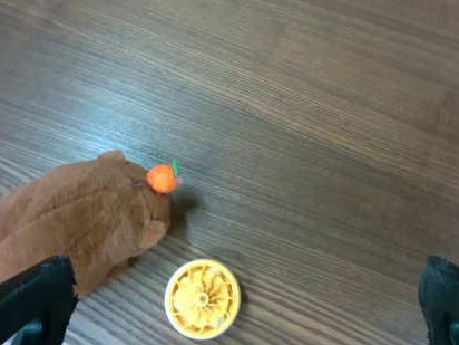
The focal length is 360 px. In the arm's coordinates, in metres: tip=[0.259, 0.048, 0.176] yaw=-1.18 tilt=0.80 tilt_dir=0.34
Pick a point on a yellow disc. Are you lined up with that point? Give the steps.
Yellow disc: at (202, 296)
Where the gripper would land, going straight down: (232, 274)
Error right in the image ≈ -0.020 m
Error up in the image ≈ -0.014 m
Image right, in the arm's axes = (cos(yaw), sin(yaw)) = (cos(-1.18), sin(-1.18)) = (0.381, -0.925)
Image up, in the arm's axes = (-sin(yaw), cos(yaw)) = (0.925, 0.381)
Move = error right × image right + error up × image up = -0.020 × (0.381, -0.925) + (-0.014) × (0.925, 0.381) = (-0.021, 0.013) m
Target = tip + move = (0.259, 0.048) + (-0.021, 0.013) = (0.238, 0.061) m
Length of the move = √((-0.021)² + 0.013²) = 0.025 m
Lined up (within 0.02 m)? 0.025 ≥ 0.02, so no
